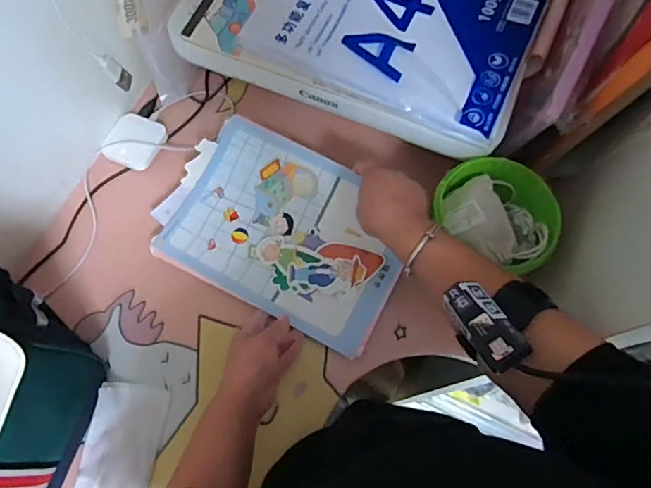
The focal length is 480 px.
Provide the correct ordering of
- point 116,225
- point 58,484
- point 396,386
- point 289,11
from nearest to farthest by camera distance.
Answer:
1. point 58,484
2. point 289,11
3. point 116,225
4. point 396,386

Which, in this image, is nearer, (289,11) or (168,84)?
(289,11)

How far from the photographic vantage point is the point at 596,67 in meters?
0.530

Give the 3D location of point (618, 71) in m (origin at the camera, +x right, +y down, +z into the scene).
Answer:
(0.279, -0.166, 0.489)

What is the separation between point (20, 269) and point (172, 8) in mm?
379

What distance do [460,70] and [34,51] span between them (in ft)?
1.582

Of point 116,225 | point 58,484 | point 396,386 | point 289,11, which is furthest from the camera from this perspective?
point 396,386

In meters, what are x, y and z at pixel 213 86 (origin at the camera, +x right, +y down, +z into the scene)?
(-0.170, -0.238, 0.716)

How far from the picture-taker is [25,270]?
584 millimetres

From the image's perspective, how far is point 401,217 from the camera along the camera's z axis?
1.596 feet

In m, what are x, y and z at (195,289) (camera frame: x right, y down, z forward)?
(-0.168, 0.058, 0.611)

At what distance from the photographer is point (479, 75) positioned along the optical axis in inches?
21.26

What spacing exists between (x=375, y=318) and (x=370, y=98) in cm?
25.8

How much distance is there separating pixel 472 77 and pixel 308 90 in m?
0.182

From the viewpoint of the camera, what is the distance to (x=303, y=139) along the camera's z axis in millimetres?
726

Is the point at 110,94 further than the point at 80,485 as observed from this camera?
Yes

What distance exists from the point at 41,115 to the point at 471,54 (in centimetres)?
51.3

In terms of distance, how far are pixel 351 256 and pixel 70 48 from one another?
0.426 m

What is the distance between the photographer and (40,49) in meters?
0.535

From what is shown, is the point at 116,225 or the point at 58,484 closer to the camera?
the point at 58,484

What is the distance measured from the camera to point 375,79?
52.7 centimetres

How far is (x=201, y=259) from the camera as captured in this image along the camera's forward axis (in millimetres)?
601

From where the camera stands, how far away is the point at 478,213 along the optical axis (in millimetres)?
541
